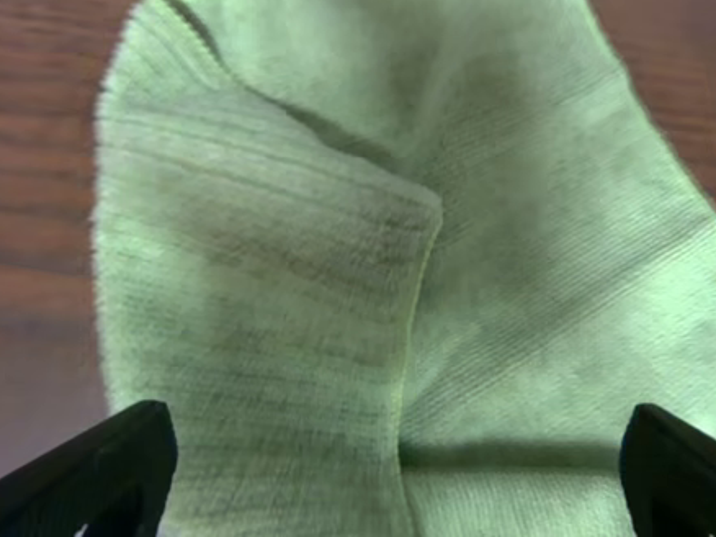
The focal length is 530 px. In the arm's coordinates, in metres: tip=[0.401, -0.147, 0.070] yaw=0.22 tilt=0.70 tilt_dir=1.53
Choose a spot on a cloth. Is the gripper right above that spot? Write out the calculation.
Cloth: at (420, 269)
Spot straight below the gripper: (340, 400)
Offset right in the image ≈ 0.027 m
Offset up in the image ≈ 0.043 m
Image right, in the arm's axes = (cos(yaw), sin(yaw)) = (cos(0.22), sin(0.22)) = (0.976, 0.218)
Image up, in the arm's axes = (-sin(yaw), cos(yaw)) = (-0.218, 0.976)
Move = offset right * image right + offset up * image up = 0.027 * (0.976, 0.218) + 0.043 * (-0.218, 0.976) = (0.017, 0.048) m
Target = tip + move = (0.401, -0.147) + (0.017, 0.048) = (0.418, -0.099) m
Distance to move = sqrt(0.017^2 + 0.048^2) = 0.051 m
Lined up (within 0.02 m)? 0.051 >= 0.02, so no
